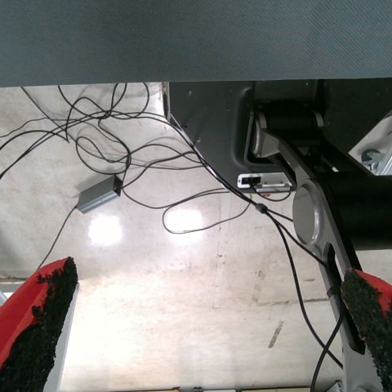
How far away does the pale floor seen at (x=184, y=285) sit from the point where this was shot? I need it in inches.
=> Roughly 80.9 in from the viewpoint.
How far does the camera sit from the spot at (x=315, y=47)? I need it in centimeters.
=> That's 16.9 cm.
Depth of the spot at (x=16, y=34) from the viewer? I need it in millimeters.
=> 150 mm.
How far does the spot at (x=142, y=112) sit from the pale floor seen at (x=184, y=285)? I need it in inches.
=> Around 49.9 in, point to point.
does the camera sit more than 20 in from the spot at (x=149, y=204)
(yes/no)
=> yes
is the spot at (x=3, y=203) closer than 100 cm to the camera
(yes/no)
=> no
